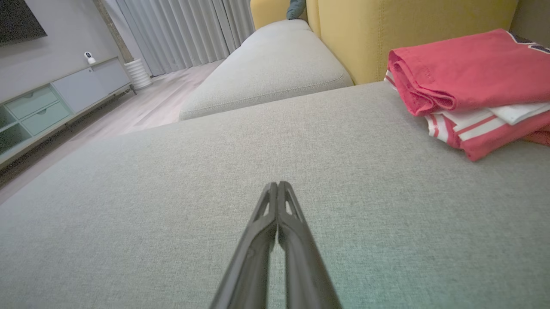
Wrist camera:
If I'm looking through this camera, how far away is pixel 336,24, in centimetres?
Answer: Maybe 79.2 centimetres.
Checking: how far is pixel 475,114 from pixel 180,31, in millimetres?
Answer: Roughly 4158 millimetres in a straight line.
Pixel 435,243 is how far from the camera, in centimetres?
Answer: About 14.7 centimetres.
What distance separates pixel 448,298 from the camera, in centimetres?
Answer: Depth: 12.5 centimetres.
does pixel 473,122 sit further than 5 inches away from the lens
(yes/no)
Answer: yes
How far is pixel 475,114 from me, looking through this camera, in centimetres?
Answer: About 18.7 centimetres from the camera.
